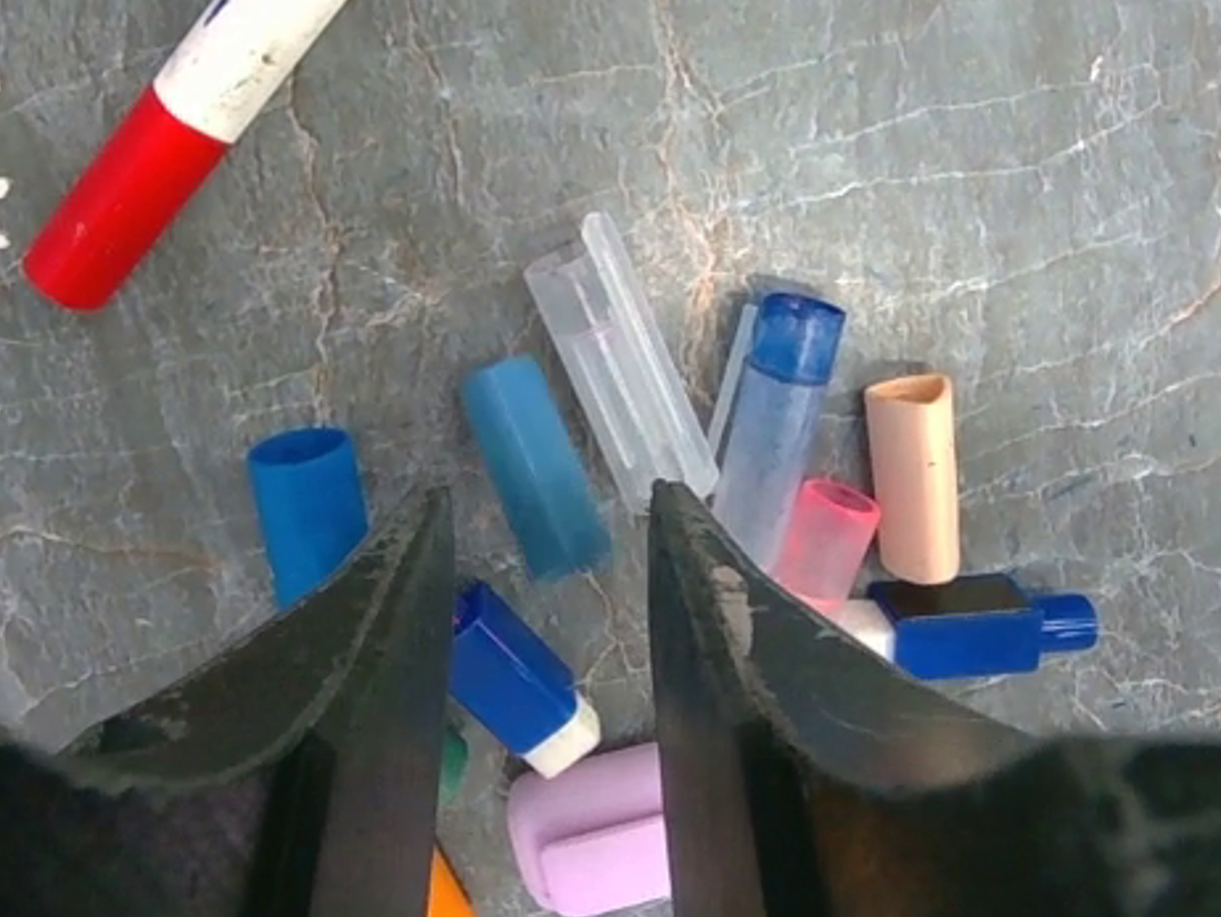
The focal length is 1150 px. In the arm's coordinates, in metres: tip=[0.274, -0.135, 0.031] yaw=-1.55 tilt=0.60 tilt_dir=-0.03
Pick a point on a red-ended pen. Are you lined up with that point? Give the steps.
Red-ended pen: at (99, 255)
Where the gripper would land if lowered straight down: (546, 459)
Gap right in the image ≈ -0.058 m
Gap up in the image ≈ 0.032 m
Image right, in the arm's axes = (cos(yaw), sin(yaw)) = (cos(-1.55), sin(-1.55)) = (0.021, -1.000)
Image up, in the arm's axes = (-sin(yaw), cos(yaw)) = (1.000, 0.021)
Move = gap right × image right + gap up × image up = -0.058 × (0.021, -1.000) + 0.032 × (1.000, 0.021) = (0.031, 0.059) m
Target = tip + move = (0.274, -0.135) + (0.031, 0.059) = (0.305, -0.076) m
Distance to move = √(0.031² + 0.059²) = 0.067 m
Lined up (within 0.02 m)? 0.067 ≥ 0.02, so no
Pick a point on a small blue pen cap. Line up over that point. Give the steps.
Small blue pen cap: at (799, 323)
Where the gripper would land if lowered straight down: (546, 459)
Gap right in the image ≈ 0.035 m
Gap up in the image ≈ 0.020 m
Image right, in the arm's axes = (cos(yaw), sin(yaw)) = (cos(-1.55), sin(-1.55)) = (0.021, -1.000)
Image up, in the arm's axes = (-sin(yaw), cos(yaw)) = (1.000, 0.021)
Move = gap right × image right + gap up × image up = 0.035 × (0.021, -1.000) + 0.020 × (1.000, 0.021) = (0.021, -0.035) m
Target = tip + move = (0.274, -0.135) + (0.021, -0.035) = (0.295, -0.170) m
Distance to move = √(0.021² + (-0.035)²) = 0.041 m
Lined up to begin with (within 0.02 m)? 0.041 ≥ 0.02, so no
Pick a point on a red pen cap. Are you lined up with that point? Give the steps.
Red pen cap: at (154, 165)
Where the gripper would land if lowered straight down: (546, 459)
Gap right in the image ≈ -0.050 m
Gap up in the image ≈ 0.044 m
Image right, in the arm's axes = (cos(yaw), sin(yaw)) = (cos(-1.55), sin(-1.55)) = (0.021, -1.000)
Image up, in the arm's axes = (-sin(yaw), cos(yaw)) = (1.000, 0.021)
Move = gap right × image right + gap up × image up = -0.050 × (0.021, -1.000) + 0.044 × (1.000, 0.021) = (0.043, 0.051) m
Target = tip + move = (0.274, -0.135) + (0.043, 0.051) = (0.317, -0.084) m
Distance to move = √(0.043² + 0.051²) = 0.067 m
Lined up (within 0.02 m)? 0.067 ≥ 0.02, so no
